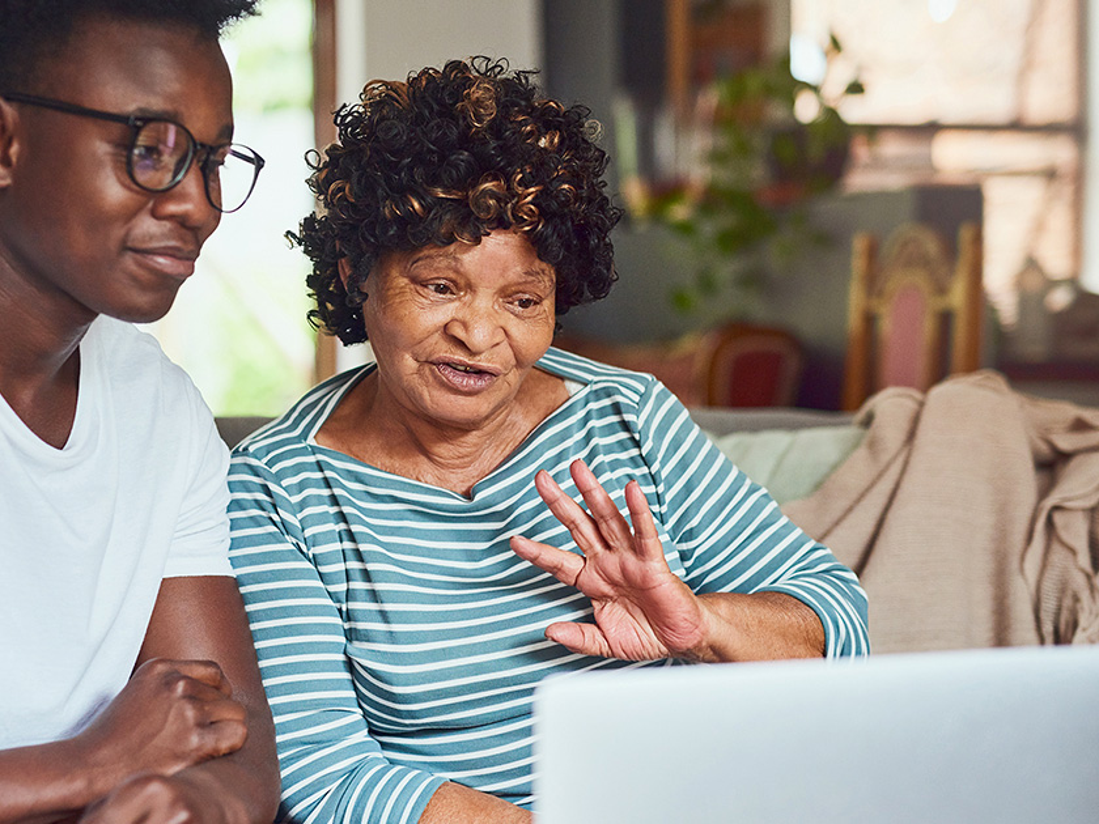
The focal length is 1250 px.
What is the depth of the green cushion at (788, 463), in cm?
195.1
